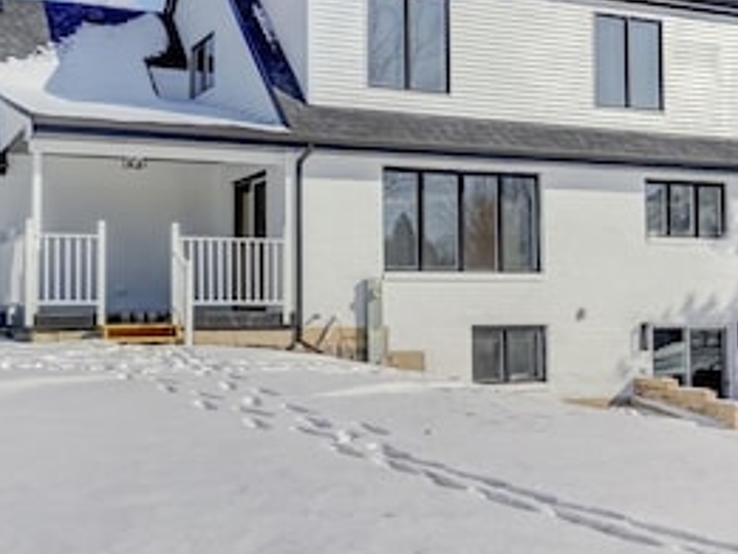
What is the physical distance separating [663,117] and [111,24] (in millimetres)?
9853

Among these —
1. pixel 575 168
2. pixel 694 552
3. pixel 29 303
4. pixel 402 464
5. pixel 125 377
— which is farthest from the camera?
pixel 575 168

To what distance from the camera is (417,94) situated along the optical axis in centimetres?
1579

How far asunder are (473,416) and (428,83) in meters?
8.83

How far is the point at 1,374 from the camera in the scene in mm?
9847

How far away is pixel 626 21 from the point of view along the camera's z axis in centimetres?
1718

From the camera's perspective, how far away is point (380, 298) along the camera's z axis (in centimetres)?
1471

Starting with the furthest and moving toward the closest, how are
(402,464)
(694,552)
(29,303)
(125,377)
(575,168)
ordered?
1. (575,168)
2. (29,303)
3. (125,377)
4. (402,464)
5. (694,552)

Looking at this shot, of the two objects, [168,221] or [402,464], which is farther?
[168,221]

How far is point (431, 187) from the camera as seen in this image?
1531 centimetres

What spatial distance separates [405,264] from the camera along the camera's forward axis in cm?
1513

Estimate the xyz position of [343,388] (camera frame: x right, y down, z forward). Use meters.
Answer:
(-0.23, 0.99, 9.46)

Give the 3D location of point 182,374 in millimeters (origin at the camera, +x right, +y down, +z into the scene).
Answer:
(-1800, 937, 10189)

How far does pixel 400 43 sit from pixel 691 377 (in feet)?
22.9

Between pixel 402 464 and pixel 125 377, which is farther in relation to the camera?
pixel 125 377

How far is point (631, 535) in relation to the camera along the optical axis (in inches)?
188

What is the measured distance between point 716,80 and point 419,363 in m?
7.40

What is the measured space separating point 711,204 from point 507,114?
3.79 meters

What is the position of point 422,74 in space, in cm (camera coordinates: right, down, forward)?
(80, -303, 1586)

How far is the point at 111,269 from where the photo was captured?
1640cm

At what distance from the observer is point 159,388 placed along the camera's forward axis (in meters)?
9.10

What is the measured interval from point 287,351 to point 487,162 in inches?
170

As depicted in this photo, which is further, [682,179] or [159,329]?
[682,179]
